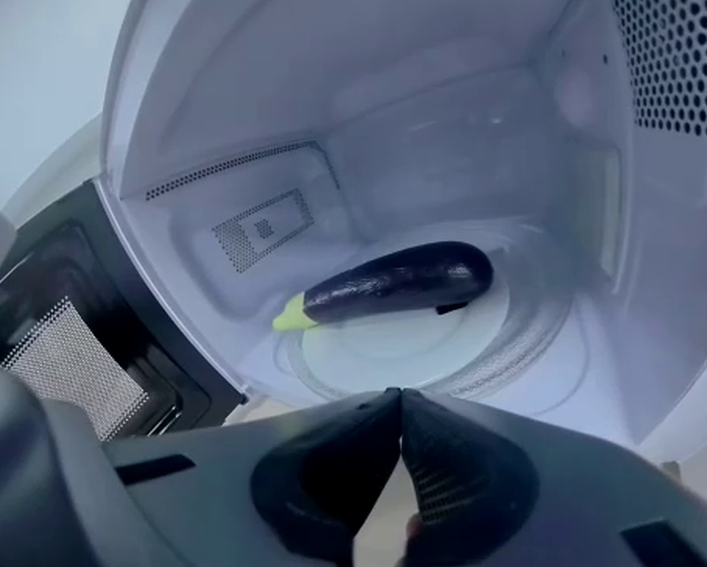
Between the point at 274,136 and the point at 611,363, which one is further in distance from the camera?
the point at 274,136

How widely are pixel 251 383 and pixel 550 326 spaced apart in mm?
258

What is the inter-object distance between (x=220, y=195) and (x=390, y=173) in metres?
0.203

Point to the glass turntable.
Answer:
(497, 341)

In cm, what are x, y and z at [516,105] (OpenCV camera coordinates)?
(15.4, -18.1, 16.1)

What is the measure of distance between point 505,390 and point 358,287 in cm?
10.7

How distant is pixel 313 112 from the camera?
223 mm

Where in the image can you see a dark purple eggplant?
(393, 282)

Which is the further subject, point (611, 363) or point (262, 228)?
point (262, 228)

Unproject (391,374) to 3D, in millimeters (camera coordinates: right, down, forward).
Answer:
(24, 60, 147)

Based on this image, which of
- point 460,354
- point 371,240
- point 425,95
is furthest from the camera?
point 371,240

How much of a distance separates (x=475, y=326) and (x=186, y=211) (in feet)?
0.821

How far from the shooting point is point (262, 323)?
244 mm

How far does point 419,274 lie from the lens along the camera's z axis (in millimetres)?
135

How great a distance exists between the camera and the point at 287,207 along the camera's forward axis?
0.294m

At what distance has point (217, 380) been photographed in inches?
8.24

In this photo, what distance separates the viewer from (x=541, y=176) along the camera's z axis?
18.8 centimetres

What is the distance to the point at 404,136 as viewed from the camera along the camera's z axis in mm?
245

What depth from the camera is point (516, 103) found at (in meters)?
0.160
